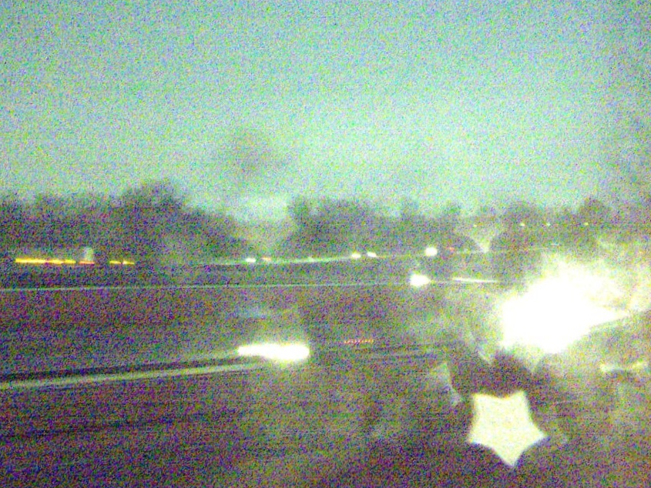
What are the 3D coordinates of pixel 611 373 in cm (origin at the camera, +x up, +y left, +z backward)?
(-85, -196, -517)

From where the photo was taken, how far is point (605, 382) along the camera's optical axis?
5.13 metres

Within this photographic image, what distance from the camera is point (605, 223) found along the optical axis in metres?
20.2

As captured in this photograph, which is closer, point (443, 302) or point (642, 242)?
point (443, 302)

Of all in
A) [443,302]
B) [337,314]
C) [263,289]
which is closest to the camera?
[263,289]

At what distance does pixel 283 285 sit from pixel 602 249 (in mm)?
17686

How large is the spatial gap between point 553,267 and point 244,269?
7.43ft

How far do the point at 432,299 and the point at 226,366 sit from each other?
17.2 meters

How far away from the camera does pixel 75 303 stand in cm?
360

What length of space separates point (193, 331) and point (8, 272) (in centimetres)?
87

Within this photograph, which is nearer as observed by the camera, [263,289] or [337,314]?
[263,289]

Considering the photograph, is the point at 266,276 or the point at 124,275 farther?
the point at 266,276

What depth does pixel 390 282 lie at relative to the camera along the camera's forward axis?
446 centimetres

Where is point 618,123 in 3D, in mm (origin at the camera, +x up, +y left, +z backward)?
(3037, -7658, -19665)

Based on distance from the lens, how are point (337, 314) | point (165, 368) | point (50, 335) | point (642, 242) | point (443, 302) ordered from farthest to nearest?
point (165, 368), point (642, 242), point (443, 302), point (337, 314), point (50, 335)

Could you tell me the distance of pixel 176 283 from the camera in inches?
155

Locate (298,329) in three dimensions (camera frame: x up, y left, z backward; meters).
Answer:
(-0.47, 0.16, -4.42)

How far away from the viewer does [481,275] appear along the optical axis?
4.90 meters

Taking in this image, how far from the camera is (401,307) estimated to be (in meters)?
4.51

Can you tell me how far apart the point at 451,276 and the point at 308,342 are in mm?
1053

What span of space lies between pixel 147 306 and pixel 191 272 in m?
0.27

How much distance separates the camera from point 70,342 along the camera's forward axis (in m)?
3.63

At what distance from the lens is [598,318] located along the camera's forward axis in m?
5.72
